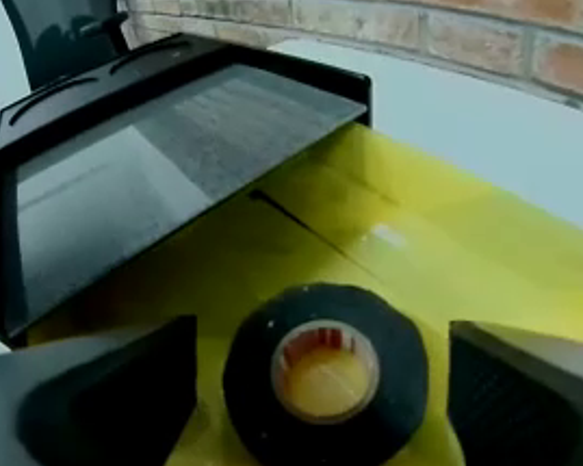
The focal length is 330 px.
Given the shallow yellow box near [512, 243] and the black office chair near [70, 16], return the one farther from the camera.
The black office chair.
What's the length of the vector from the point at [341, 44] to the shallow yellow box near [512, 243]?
385 millimeters.
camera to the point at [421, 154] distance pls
152 millimeters.
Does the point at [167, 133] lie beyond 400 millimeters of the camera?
No.
